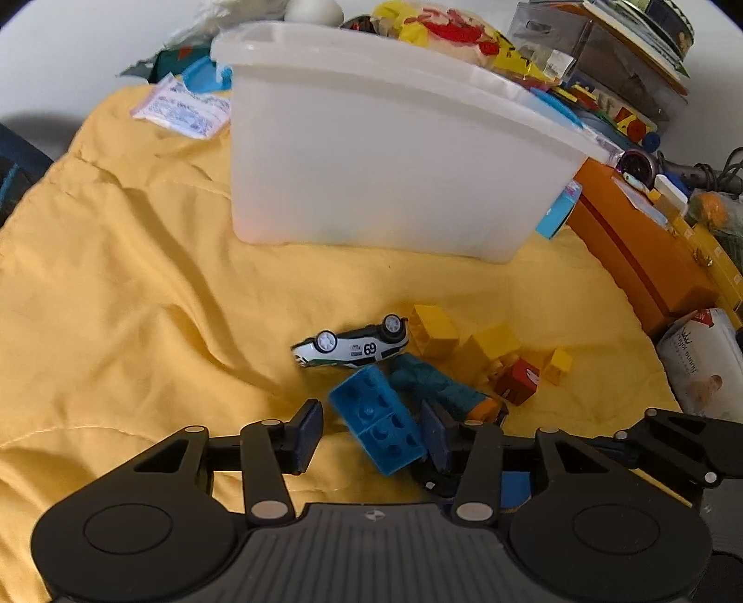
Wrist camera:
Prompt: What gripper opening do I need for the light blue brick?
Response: about 1.0 inches

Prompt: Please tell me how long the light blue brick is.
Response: about 1.9 inches

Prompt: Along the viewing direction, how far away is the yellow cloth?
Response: about 6.3 inches

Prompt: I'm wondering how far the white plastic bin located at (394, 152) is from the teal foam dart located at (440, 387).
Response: about 5.3 inches

